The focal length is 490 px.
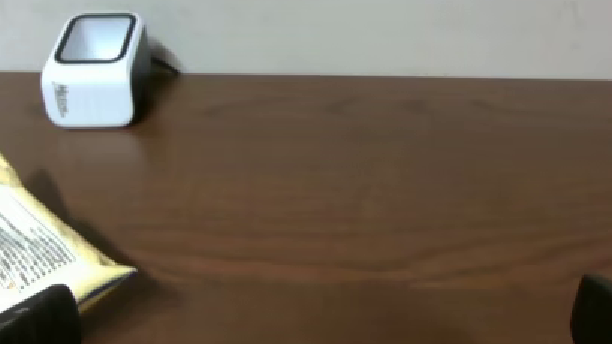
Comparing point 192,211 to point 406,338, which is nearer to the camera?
point 406,338

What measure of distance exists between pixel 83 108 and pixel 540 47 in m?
0.523

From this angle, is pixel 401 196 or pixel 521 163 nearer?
pixel 401 196

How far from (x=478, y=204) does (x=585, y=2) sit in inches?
12.77

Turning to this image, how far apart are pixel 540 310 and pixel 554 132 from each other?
9.74 inches

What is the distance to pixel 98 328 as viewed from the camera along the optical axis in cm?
29.9

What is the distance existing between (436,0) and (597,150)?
0.784 feet

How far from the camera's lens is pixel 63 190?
1.354ft

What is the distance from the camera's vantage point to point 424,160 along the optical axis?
448 millimetres

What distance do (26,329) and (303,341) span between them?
0.743 ft

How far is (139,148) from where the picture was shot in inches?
18.48

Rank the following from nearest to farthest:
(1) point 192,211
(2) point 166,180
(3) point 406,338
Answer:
(3) point 406,338 → (1) point 192,211 → (2) point 166,180

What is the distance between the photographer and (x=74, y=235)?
28.0 cm

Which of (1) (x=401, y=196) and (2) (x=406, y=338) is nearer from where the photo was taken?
(2) (x=406, y=338)

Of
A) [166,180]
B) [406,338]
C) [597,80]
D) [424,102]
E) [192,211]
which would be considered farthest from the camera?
[597,80]

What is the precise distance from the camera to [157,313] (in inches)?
12.07

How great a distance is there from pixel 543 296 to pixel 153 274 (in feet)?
0.848

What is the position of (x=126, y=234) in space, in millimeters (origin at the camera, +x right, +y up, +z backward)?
(-134, -46, -367)

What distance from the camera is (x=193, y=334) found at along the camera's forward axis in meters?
0.294

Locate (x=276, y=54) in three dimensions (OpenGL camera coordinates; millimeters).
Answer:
(-37, 146, -598)

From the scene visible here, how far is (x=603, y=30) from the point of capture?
560 mm

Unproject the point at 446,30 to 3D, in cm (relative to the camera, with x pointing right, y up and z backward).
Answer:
(16.8, 16.9, -57.0)

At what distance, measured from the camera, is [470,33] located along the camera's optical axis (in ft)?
1.872
